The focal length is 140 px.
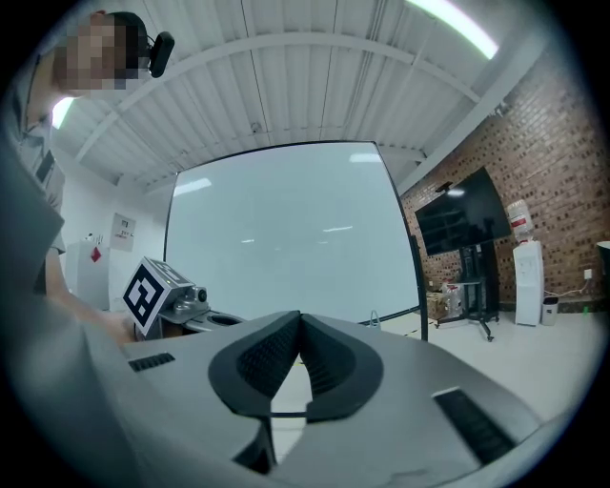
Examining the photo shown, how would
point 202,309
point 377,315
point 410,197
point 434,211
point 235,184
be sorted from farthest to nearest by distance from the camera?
point 410,197 → point 434,211 → point 235,184 → point 377,315 → point 202,309

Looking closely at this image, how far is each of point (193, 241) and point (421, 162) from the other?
10.899 feet

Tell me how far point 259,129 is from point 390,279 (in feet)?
6.817

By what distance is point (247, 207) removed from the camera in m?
0.561

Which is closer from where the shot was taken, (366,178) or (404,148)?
(366,178)

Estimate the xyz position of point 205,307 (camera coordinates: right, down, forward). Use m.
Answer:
(-0.141, 0.093, 0.174)

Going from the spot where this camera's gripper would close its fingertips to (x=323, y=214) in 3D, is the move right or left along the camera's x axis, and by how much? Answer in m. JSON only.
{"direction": "right", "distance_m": 0.088}

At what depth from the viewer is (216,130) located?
134.9 cm

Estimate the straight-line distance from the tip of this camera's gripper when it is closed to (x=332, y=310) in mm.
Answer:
450

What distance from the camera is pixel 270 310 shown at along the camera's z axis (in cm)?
49.4

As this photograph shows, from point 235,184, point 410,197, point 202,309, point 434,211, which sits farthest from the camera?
point 410,197

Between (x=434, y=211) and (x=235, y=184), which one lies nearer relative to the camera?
(x=235, y=184)

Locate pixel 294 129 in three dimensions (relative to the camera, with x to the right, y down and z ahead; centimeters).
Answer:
(-11.6, -148.5, 158.0)

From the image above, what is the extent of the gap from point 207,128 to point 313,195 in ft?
6.089

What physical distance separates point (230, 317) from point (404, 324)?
244.1 cm

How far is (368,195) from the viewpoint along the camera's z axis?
0.574m

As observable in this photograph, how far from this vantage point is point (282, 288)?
0.510 metres

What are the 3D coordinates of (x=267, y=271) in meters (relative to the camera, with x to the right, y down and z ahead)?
(-0.132, 0.104, 0.520)

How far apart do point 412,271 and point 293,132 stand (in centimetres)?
202.5

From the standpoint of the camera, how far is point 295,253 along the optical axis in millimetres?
531

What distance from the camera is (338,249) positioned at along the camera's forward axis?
1.755ft

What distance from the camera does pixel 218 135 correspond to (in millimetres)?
1440

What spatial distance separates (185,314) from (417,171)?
3.357 meters

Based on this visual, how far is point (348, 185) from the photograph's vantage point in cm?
58.2

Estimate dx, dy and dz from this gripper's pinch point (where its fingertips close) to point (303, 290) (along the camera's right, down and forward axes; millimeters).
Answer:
(9, 118, 403)

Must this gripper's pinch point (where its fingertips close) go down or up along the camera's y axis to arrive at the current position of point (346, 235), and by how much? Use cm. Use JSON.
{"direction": "up", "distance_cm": 8.2}
